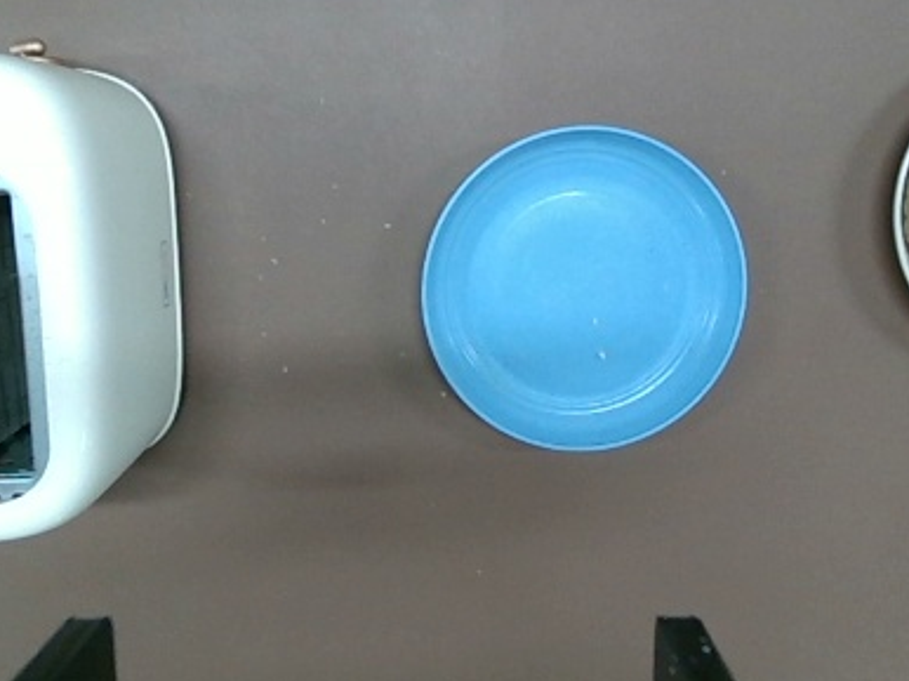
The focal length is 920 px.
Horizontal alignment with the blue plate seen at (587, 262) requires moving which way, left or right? right
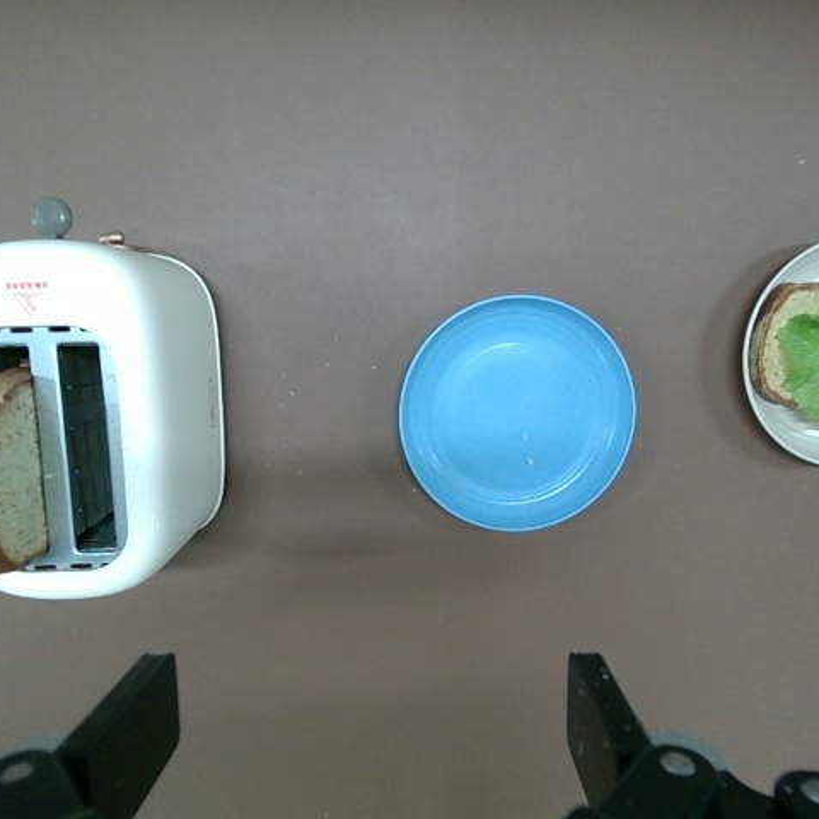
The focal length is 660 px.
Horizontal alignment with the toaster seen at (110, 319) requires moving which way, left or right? left
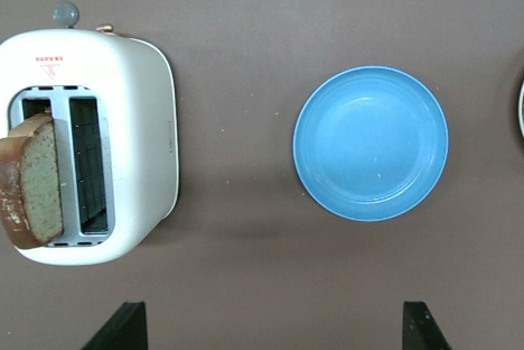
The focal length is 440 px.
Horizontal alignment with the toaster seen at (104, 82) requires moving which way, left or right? left
